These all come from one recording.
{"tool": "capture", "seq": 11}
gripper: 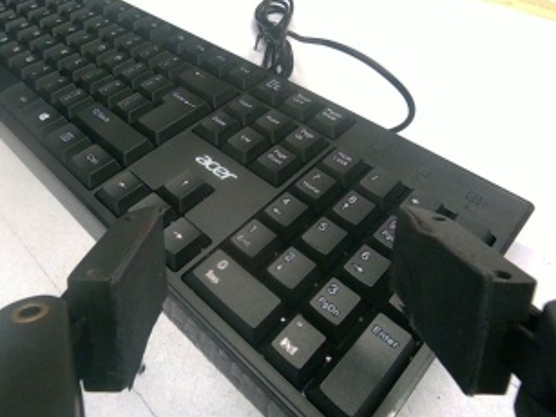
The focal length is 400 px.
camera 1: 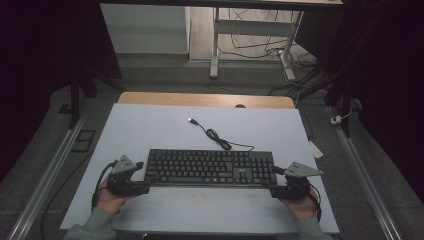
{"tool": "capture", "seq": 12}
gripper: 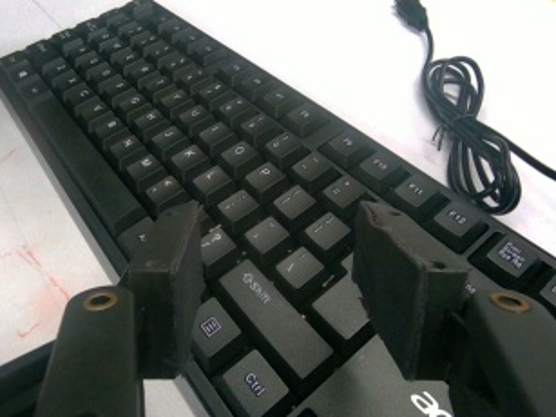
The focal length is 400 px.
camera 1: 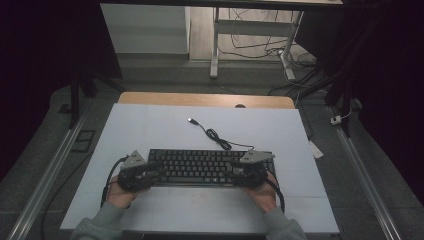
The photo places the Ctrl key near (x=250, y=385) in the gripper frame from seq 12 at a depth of 122 mm.
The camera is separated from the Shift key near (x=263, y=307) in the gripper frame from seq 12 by 137 mm.
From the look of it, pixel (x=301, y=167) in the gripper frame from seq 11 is 180 mm from the camera.
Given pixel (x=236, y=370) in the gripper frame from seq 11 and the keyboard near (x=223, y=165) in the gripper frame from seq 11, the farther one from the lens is the keyboard near (x=223, y=165) in the gripper frame from seq 11.
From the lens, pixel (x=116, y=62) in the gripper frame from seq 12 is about 237 mm away.
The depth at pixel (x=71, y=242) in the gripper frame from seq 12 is 178 mm.
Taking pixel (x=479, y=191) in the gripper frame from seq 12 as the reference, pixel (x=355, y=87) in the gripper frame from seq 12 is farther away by 58 mm.
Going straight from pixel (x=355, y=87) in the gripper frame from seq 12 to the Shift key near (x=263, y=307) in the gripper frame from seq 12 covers 166 mm.
